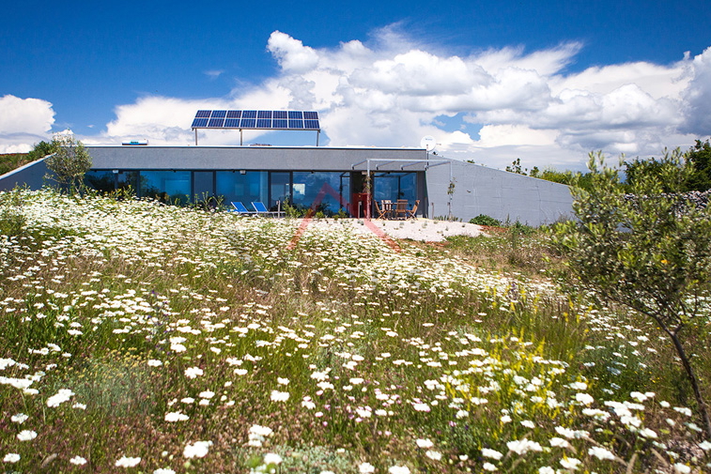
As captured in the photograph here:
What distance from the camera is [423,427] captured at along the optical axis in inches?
118

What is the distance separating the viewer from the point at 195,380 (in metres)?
3.30

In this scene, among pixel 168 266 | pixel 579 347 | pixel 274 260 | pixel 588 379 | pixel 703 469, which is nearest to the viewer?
pixel 703 469

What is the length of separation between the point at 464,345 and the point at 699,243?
2125 millimetres

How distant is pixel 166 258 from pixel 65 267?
1.54 meters

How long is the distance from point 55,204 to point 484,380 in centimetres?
1284

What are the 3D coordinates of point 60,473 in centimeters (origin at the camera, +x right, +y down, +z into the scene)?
(-157, 126, 222)

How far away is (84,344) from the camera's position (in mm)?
3683

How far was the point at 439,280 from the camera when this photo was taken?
24.0 feet

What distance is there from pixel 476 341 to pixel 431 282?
2695mm

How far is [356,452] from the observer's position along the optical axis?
2.68 metres

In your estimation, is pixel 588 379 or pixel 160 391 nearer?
pixel 160 391

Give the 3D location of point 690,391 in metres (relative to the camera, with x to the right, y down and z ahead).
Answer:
(2.84, 1.32, 3.97)

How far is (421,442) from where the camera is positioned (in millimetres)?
2587

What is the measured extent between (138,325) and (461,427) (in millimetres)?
3070

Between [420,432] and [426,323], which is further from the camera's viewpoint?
[426,323]

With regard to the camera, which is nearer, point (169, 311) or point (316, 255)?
point (169, 311)

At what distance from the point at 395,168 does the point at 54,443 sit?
2523cm

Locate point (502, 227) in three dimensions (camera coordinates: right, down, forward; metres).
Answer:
(7.53, -0.48, 23.52)

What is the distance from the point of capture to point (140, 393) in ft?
9.90

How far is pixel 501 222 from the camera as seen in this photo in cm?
2627

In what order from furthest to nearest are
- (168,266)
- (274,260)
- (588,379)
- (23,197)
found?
(23,197), (274,260), (168,266), (588,379)

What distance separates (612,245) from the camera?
13.1ft
